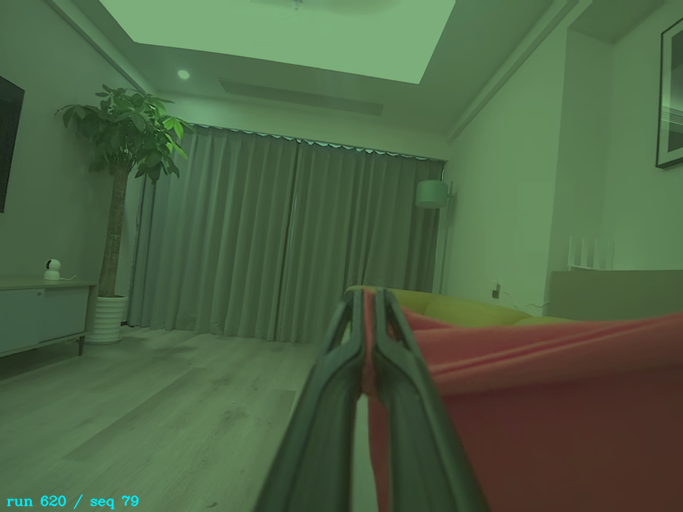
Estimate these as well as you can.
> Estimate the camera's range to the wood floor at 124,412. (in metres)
Depth: 1.58 m.
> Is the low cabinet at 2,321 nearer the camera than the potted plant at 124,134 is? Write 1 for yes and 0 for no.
1
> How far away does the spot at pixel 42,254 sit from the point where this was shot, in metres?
Roughly 2.34 m from the viewpoint.
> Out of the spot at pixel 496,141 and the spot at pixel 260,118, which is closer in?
The spot at pixel 496,141 sits closer.
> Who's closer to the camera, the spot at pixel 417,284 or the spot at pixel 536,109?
The spot at pixel 536,109 is the nearer one.
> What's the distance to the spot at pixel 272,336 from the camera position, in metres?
3.40 m.
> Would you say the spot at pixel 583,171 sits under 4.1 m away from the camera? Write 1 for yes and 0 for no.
1
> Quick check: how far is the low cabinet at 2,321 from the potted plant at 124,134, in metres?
About 1.48 m apart.
